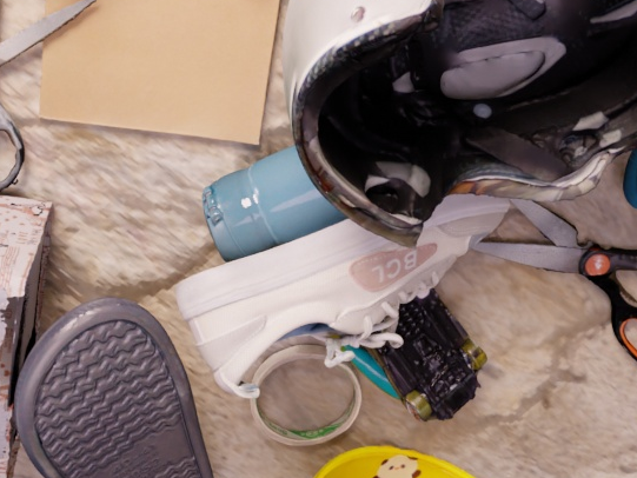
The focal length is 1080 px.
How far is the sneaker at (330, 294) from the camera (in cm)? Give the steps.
Opposite edges: (188, 324), (511, 205)
Physical size across the line of sight ≈ 22.5 cm
Size in the image = √((511 - 188)² + (324 - 205)²) = 344 px
Distance = focal length × physical size / size in the image = 1080 × 22.5 / 344 = 70.6 cm
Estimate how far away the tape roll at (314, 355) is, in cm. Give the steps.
Opposite edges: (249, 401), (362, 401)
Physical size across the line of sight ≈ 8.7 cm
Size in the image = 362 - 249 = 113 px
Distance = focal length × physical size / size in the image = 1080 × 8.7 / 113 = 83.2 cm
